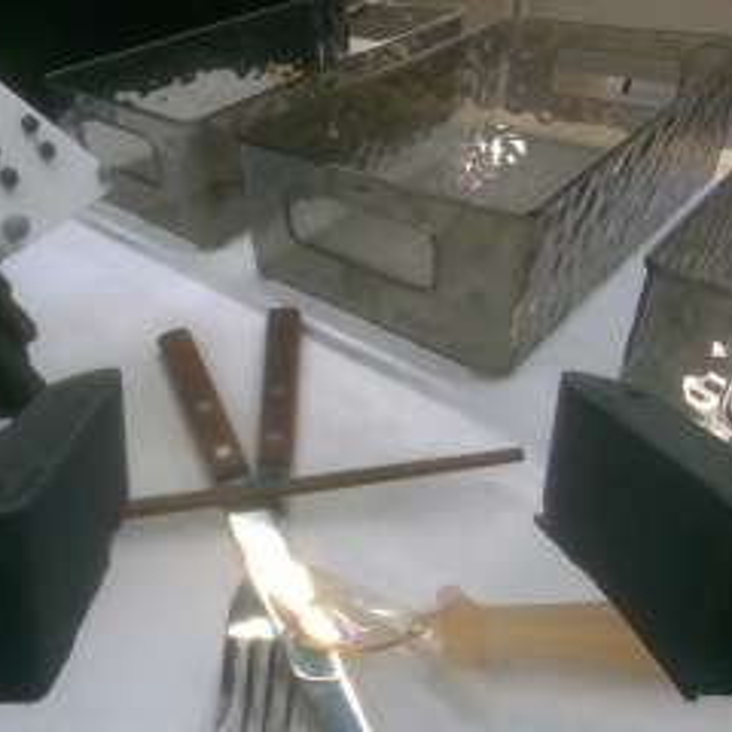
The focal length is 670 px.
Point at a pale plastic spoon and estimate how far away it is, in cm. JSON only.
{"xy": [343, 617], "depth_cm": 20.1}
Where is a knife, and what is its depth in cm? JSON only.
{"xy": [324, 684], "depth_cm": 18.7}
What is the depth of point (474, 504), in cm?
23.2
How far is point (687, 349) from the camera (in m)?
0.20
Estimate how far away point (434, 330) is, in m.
0.29
